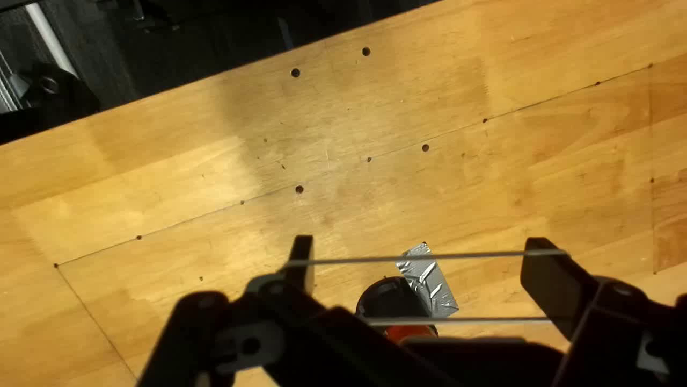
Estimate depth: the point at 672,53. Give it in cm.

47.4 centimeters.

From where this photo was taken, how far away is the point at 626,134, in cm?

I'd say 50.2 centimeters.

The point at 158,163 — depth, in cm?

Its depth is about 43.9 centimeters.

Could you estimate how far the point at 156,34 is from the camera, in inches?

Maybe 44.0 inches.

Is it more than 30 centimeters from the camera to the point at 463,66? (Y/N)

Y

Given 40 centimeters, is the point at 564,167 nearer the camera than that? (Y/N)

N

